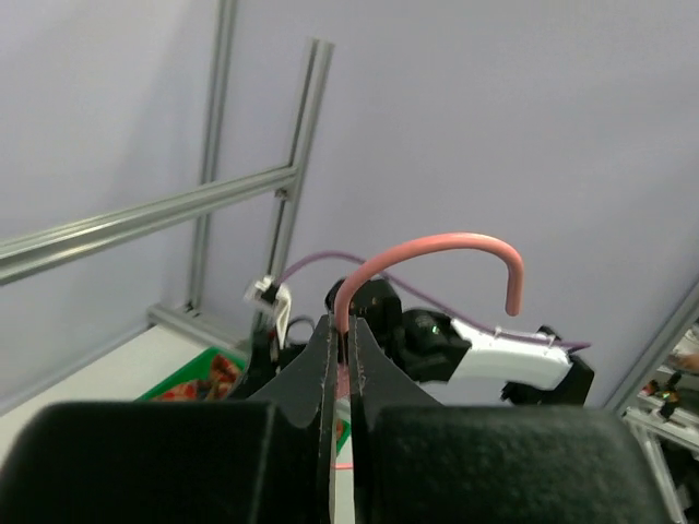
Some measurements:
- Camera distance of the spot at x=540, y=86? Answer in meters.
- The spot at x=540, y=86 sits about 0.695 m away.
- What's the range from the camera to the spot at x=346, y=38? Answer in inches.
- About 30.8 in from the camera.
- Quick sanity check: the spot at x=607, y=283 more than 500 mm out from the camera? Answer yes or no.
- yes
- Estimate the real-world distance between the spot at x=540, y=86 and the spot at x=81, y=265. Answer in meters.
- roughly 0.896 m
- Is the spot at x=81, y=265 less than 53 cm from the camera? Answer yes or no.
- no
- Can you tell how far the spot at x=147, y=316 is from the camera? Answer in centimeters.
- 107.1 cm from the camera.
